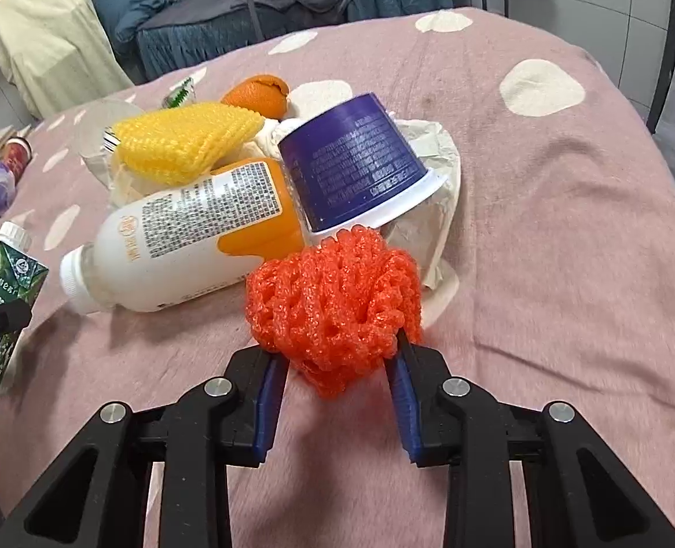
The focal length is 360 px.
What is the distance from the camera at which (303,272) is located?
4.11 inches

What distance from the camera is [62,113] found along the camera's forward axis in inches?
29.80

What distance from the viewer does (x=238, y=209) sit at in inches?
6.14

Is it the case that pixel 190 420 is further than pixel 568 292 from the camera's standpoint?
No

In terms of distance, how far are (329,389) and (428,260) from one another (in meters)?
0.096

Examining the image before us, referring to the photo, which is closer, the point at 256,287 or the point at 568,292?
the point at 256,287

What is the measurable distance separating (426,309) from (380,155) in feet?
0.268

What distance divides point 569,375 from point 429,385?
0.246 ft

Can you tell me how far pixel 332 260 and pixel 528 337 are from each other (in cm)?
8.9

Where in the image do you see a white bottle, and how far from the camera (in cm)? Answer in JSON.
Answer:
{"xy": [186, 241], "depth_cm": 15.3}

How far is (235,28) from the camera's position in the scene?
84.5 cm

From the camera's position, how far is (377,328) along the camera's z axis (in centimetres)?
9.0

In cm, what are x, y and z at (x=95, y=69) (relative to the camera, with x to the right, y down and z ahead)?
(-103.5, -82.5, 105.4)

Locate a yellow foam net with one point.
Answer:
[180,136]

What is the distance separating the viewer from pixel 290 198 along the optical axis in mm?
164

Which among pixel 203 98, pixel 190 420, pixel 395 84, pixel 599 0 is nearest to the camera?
pixel 190 420

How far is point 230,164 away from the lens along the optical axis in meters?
0.180

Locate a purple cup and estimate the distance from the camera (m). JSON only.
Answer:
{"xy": [353, 161], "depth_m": 0.158}

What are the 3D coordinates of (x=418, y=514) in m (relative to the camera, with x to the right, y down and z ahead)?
(0.026, 0.082, 0.098)

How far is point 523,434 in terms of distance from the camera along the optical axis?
0.066 meters

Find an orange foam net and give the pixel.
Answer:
(333, 304)
